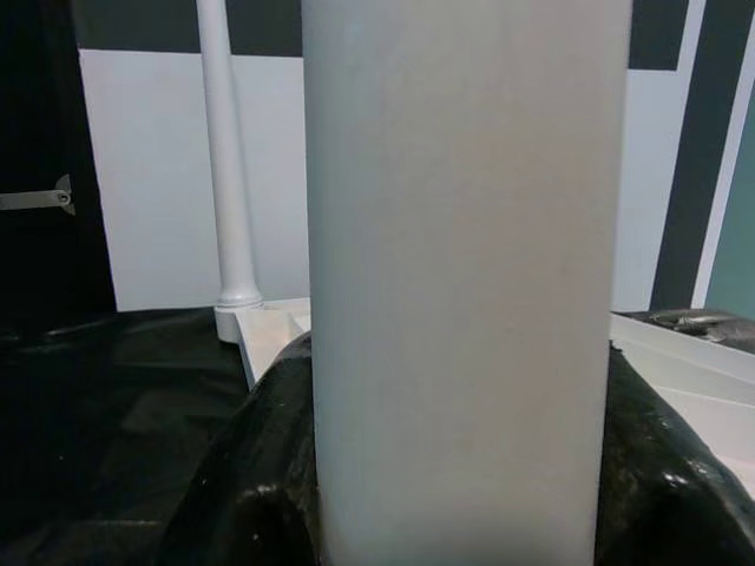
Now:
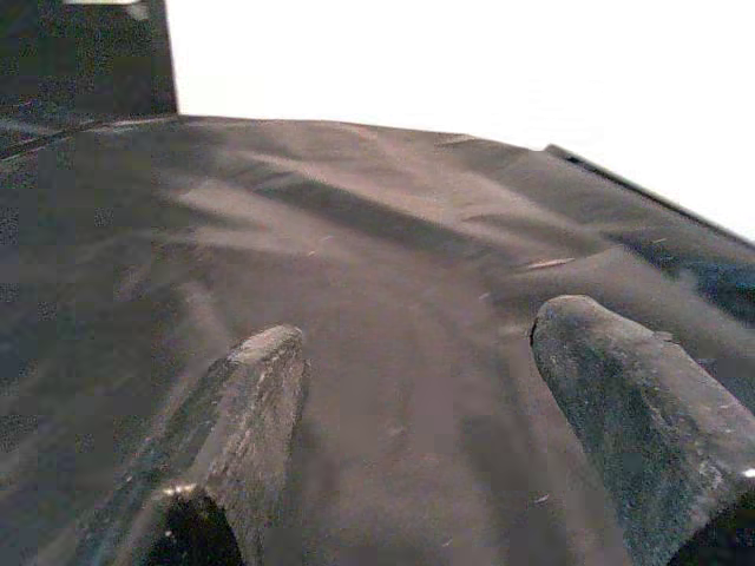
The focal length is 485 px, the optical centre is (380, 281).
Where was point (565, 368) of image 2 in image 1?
on the gripper
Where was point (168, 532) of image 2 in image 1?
on the gripper
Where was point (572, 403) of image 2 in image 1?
on the gripper
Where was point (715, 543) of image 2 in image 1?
on the gripper
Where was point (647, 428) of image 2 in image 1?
on the gripper
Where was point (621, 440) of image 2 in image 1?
on the gripper
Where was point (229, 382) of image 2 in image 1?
on the gripper
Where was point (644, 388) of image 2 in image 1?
on the gripper
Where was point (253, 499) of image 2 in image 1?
on the gripper
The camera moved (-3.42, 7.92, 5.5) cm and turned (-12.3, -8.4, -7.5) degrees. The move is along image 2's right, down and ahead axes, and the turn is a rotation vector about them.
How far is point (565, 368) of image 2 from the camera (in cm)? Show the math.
In image 1: it moves with the camera, so can't triangulate
Depth by eye ~ 8.9 cm
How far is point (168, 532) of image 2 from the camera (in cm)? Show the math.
In image 1: it moves with the camera, so can't triangulate
Depth by eye ~ 5.6 cm
